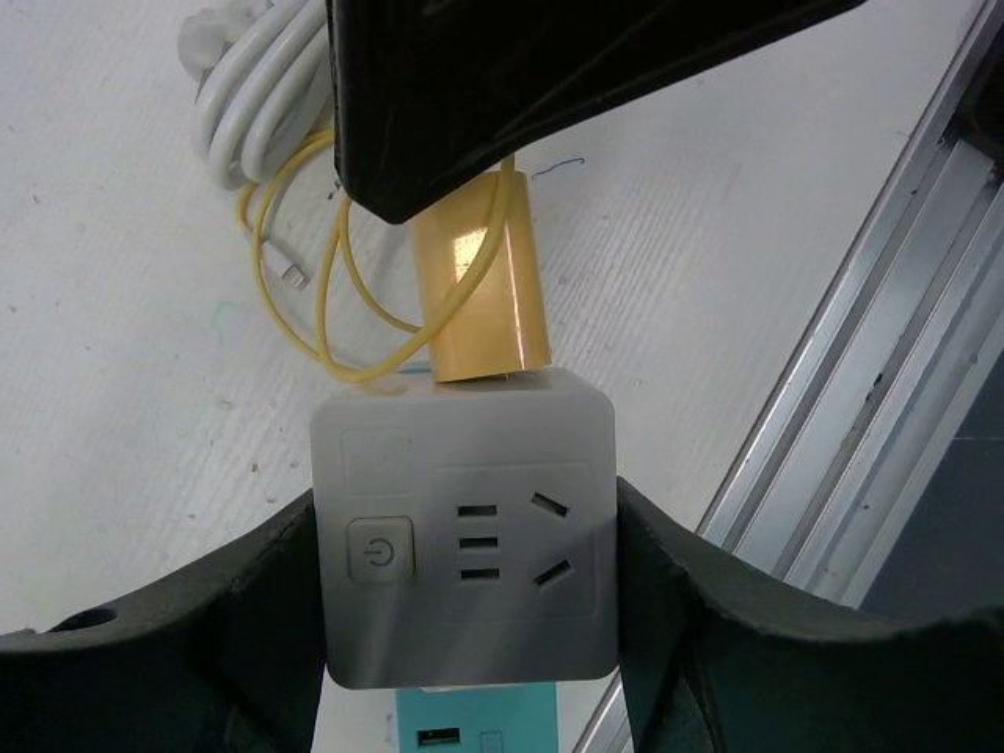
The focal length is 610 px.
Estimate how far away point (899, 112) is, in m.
0.274
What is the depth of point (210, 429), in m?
0.252
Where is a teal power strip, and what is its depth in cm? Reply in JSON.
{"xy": [513, 717], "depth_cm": 14.4}
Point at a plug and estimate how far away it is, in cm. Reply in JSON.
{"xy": [465, 494], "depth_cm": 11.7}
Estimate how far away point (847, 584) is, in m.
0.288
